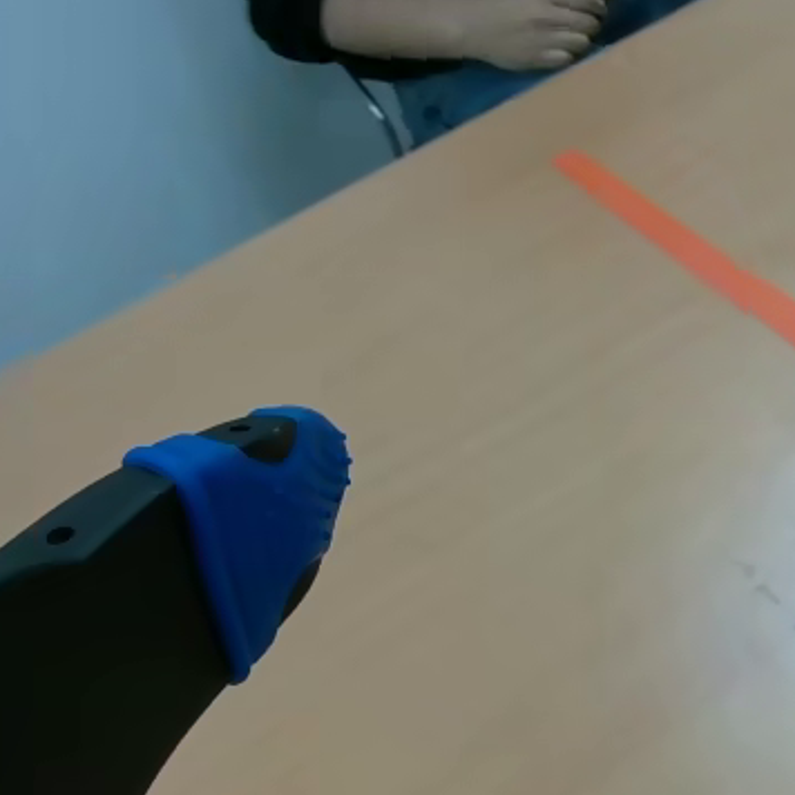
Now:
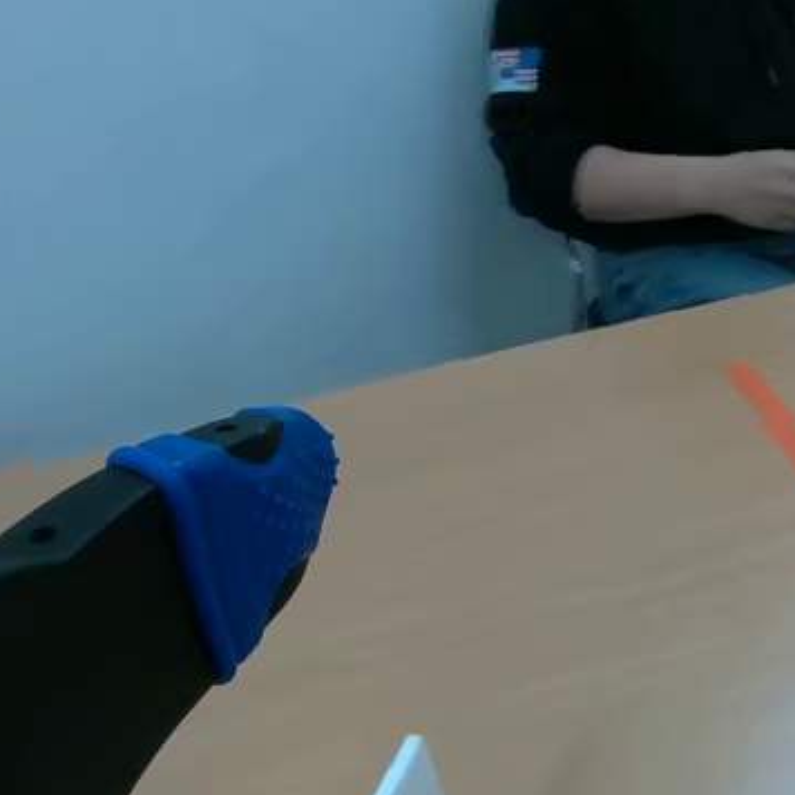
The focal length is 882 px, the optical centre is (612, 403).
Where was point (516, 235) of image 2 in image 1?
[300, 94]
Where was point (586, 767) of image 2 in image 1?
[500, 651]
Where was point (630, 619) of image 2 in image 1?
[511, 471]
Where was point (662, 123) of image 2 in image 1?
out of view
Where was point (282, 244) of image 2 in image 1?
[20, 174]
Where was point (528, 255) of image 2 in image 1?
[321, 114]
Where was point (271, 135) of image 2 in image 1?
out of view
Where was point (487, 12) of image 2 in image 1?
out of view
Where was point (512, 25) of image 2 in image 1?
out of view
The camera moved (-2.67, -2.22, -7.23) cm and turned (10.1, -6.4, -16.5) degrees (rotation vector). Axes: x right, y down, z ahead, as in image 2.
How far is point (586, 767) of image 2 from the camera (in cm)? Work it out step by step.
Same point in image 1: (500, 651)
Lens distortion: small
Without the rotation = (500, 651) rotated by (-10.1, 6.4, 16.5) degrees = (502, 792)
Shift in x = 502 - 586 = -84 px
Pixels from centre = 502 - 612 = -110 px
Depth = (focal length * move right - pixels from centre * move ahead) / shift = (882 * (-2.67) - (-110) * (-7.23)) / (-84) = (-2354.94 - 795.3) / (-84) = -3150.24 / (-84) = 37.5 cm
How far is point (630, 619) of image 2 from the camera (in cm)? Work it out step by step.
Same point in image 1: (511, 471)
Lens distortion: small
Without the rotation = (511, 471) rotated by (-10.1, 6.4, 16.5) degrees = (569, 610)
Shift in x = 569 - 630 = -61 px
Pixels from centre = 569 - 612 = -43 px
Depth = (focal length * move right - pixels from centre * move ahead) / shift = (882 * (-2.67) - (-43) * (-7.23)) / (-61) = (-2354.94 - 310.89) / (-61) = -2665.83 / (-61) = 43.7 cm
